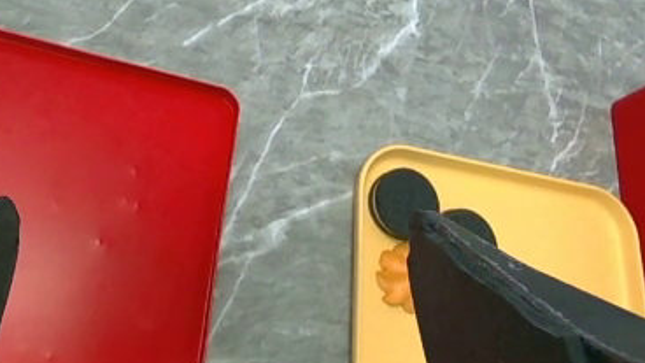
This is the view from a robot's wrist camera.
how far ahead along the gripper direction is the red tray near (109, 153) about 16.4 centimetres
How far ahead of your fingertips is the yellow tray near (574, 232), counting only the way the gripper faces? about 17.7 centimetres
To grab the yellow tray near (574, 232), do I steer left or right? right
